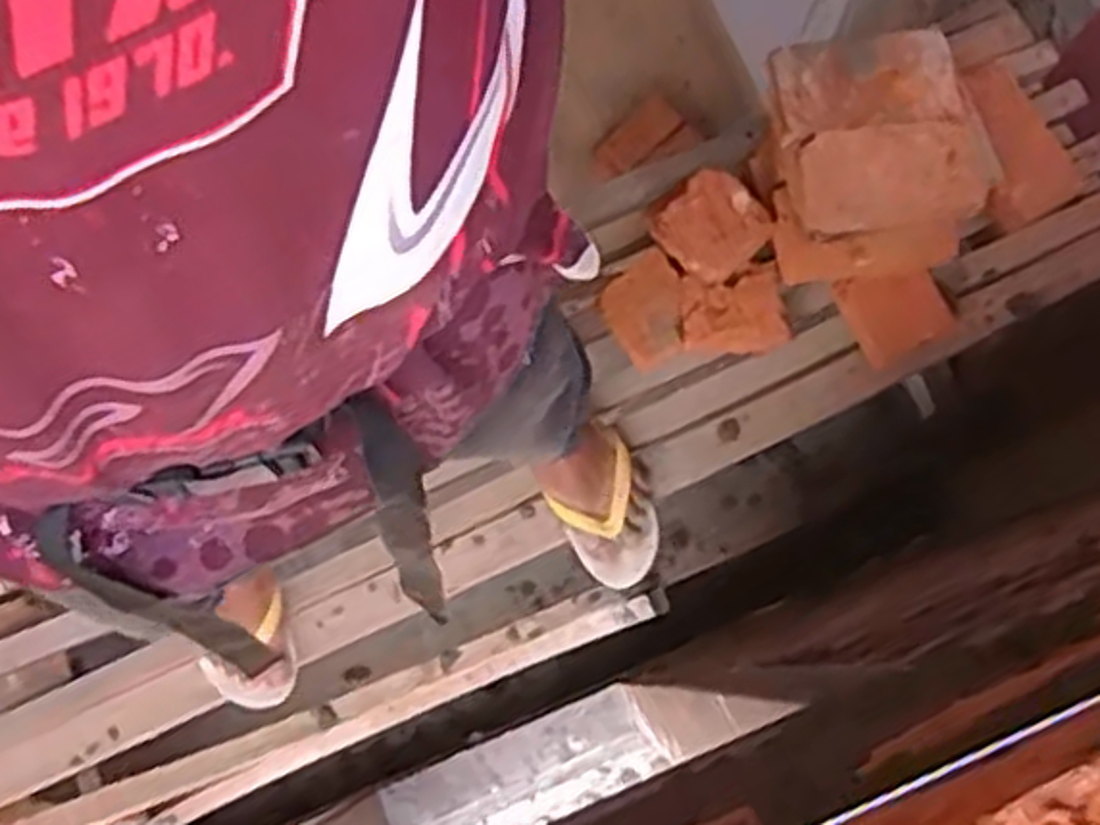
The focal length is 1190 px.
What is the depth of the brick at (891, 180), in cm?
128.6
